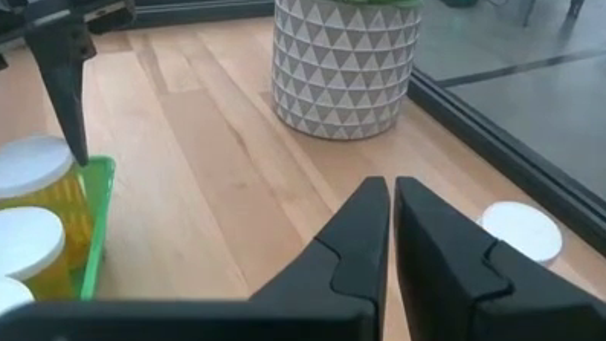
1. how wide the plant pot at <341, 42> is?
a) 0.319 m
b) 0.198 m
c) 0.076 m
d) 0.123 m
d
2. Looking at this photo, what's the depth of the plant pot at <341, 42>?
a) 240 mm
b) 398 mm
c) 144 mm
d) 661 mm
b
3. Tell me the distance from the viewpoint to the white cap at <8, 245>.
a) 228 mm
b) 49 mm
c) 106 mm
a
